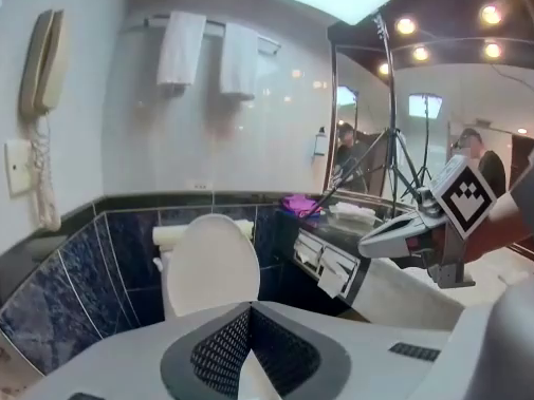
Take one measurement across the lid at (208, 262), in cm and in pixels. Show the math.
Physical size ≈ 32.5 cm
Edges: (167, 271), (255, 252)
Apparent size = √((255 − 167)² + (271 − 252)²) = 90 px
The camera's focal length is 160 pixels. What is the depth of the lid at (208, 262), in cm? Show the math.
Distance from the camera = focal length × physical size / apparent size = 160 × 32.5 / 90 = 57.8 cm
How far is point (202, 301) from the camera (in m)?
0.552
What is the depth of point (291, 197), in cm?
85.2
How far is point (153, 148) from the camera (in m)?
0.540
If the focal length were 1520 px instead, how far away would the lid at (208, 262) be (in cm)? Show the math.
Distance from the camera = focal length × physical size / apparent size = 1520 × 32.5 / 90 = 548.9 cm
